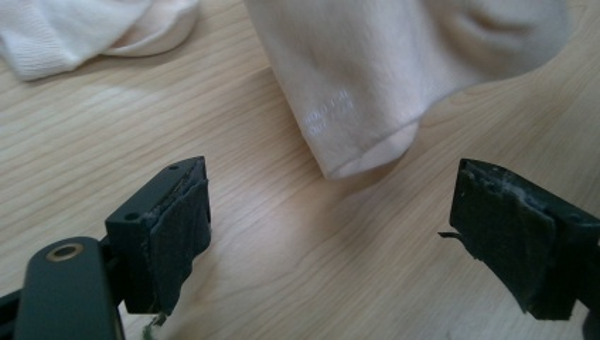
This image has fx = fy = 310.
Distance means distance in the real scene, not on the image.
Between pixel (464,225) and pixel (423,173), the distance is 5.6cm.
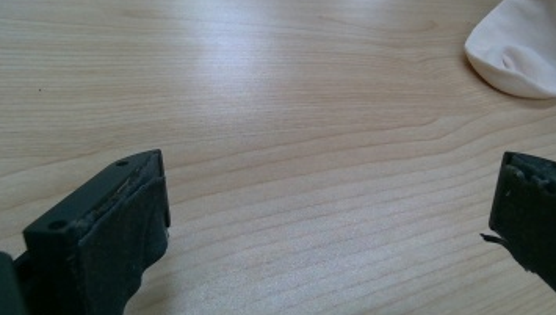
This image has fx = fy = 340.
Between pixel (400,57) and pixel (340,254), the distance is 14.5cm.
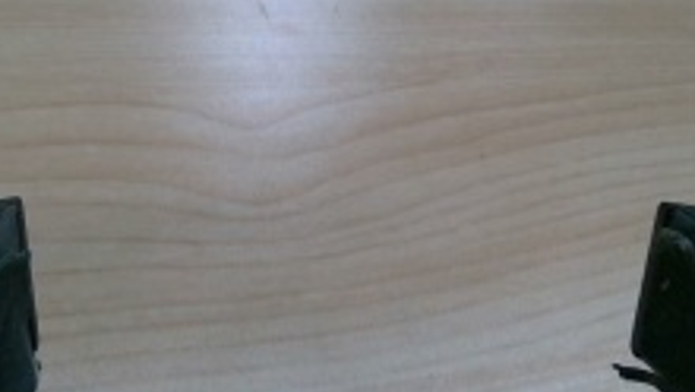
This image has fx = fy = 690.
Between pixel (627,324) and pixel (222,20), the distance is 13.3cm.
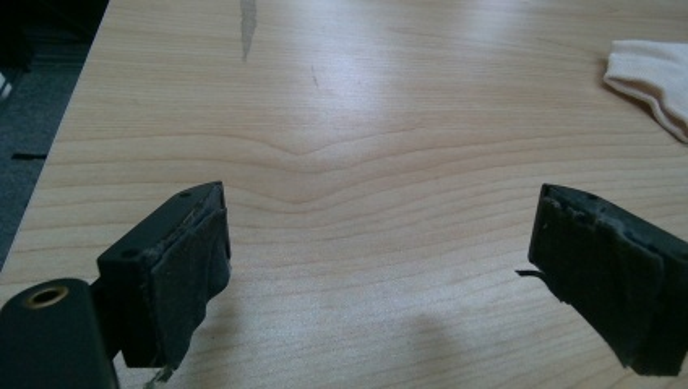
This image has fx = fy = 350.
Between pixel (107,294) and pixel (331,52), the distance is 17.1cm.
